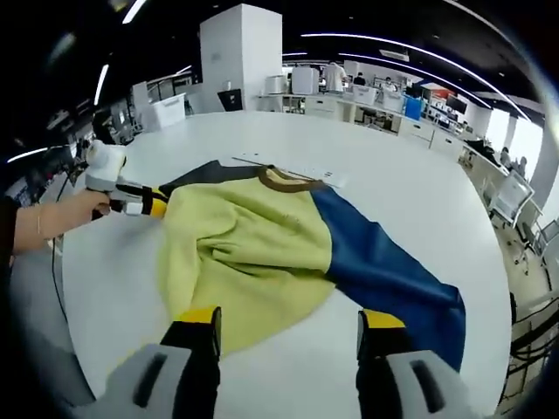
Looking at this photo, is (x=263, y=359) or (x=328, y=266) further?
(x=328, y=266)

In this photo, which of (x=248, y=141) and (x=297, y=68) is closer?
(x=248, y=141)

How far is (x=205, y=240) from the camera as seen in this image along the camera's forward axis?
0.23 meters

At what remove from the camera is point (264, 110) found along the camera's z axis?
99.36 inches

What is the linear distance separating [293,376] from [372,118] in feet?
14.96

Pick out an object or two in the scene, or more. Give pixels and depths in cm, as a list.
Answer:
- dark sleeve (196,175): 38.7 cm
- blue sleeve (384,271): 20.3 cm

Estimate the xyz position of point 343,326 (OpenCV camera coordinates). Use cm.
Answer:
(5.9, 10.7, 16.4)

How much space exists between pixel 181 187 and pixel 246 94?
2.59 m

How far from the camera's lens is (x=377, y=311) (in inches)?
6.74

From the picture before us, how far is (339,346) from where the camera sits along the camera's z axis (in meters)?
0.15

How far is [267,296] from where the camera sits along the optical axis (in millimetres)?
189

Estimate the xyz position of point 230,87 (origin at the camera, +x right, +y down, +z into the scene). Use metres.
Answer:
(-0.836, -2.018, 2.068)

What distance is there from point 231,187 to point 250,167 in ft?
0.29

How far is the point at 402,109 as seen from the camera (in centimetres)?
147.5

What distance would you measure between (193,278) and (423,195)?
469mm

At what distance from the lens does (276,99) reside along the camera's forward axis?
259.3cm

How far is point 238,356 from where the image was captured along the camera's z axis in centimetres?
14.1

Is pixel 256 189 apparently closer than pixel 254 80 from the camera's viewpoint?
Yes
